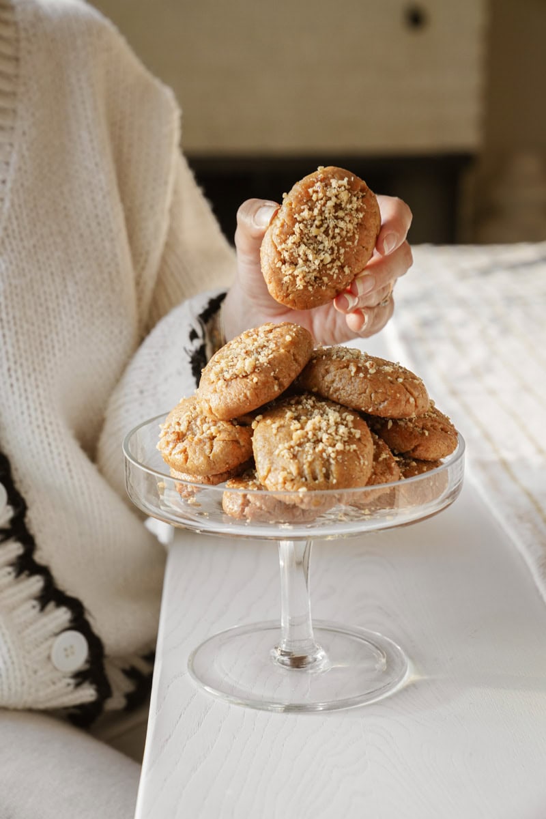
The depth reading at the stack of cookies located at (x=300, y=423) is 67cm.
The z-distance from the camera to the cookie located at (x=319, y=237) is 71cm.
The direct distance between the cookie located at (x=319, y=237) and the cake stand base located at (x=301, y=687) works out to 24cm.
